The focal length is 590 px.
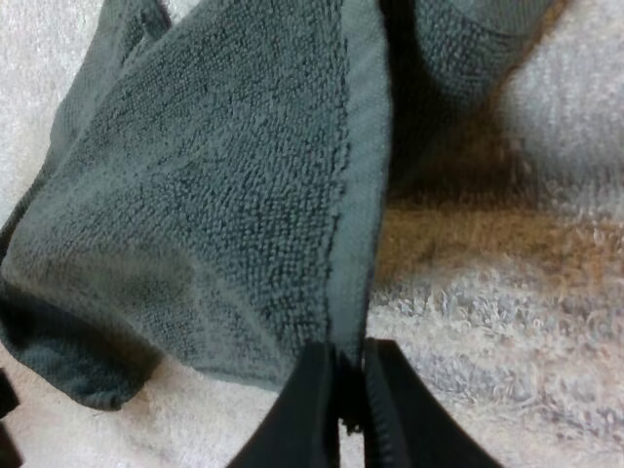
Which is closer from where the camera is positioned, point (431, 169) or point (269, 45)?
point (269, 45)

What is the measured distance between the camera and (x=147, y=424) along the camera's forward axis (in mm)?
323

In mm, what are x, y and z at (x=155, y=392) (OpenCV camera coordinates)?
(-81, 74, 296)

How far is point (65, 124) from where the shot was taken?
0.831ft

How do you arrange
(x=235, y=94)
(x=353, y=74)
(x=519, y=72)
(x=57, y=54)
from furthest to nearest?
(x=57, y=54)
(x=519, y=72)
(x=235, y=94)
(x=353, y=74)

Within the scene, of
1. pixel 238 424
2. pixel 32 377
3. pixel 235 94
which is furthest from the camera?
pixel 32 377

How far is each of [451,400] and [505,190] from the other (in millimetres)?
74

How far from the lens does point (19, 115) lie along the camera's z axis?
34.9 cm

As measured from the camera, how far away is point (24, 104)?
0.344 meters

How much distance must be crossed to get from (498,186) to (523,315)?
0.130 feet

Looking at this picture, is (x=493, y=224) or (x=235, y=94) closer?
(x=235, y=94)

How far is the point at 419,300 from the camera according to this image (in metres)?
0.202

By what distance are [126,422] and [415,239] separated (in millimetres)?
224

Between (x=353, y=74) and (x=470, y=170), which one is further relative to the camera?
(x=470, y=170)

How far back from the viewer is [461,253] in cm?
18.9

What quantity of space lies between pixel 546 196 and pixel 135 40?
0.146 m

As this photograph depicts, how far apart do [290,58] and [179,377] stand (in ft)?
0.681

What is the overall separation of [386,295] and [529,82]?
8.4cm

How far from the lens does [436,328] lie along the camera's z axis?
0.200m

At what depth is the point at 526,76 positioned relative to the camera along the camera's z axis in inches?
6.60

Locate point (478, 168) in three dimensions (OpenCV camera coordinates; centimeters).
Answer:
(4.8, -2.3, 17.9)

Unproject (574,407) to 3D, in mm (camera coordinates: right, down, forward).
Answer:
(75, 48, 176)

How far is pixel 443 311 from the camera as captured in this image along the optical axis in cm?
19.7
